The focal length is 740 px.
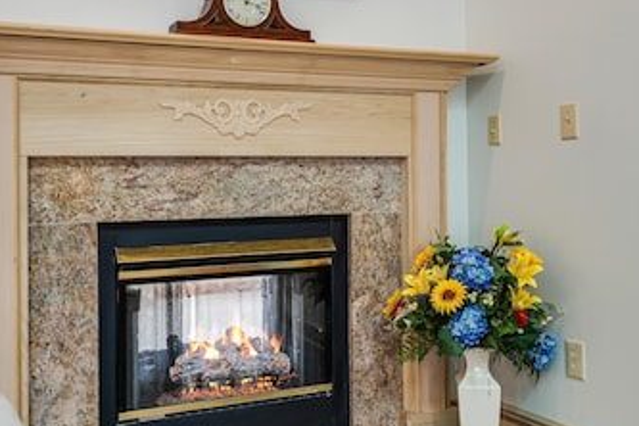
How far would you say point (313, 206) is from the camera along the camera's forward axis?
2.82 metres

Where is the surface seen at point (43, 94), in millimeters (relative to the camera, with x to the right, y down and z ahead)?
(-892, -382, 2359)

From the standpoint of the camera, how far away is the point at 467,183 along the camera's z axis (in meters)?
3.14

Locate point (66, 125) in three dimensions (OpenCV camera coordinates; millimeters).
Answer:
(-827, -287, 2394)

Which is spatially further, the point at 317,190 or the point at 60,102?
the point at 317,190

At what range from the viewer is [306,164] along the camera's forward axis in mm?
2803

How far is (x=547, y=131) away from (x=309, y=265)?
1.03 meters

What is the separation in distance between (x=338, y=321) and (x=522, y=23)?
1.36 m

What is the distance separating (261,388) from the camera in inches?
111

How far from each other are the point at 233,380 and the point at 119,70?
4.00 feet

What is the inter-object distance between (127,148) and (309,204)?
2.38 feet

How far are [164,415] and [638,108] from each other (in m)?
1.91

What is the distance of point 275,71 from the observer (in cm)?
263

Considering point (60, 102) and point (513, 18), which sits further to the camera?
point (513, 18)

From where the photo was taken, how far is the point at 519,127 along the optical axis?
2859 millimetres

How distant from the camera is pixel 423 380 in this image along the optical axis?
298 centimetres

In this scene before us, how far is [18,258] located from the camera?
7.73 feet

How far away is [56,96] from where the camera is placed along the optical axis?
2.38m

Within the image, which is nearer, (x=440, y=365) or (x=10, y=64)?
(x=10, y=64)

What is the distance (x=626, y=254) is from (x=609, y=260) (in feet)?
0.25

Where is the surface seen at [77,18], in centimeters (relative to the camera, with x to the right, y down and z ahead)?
(-84, -68, 252)
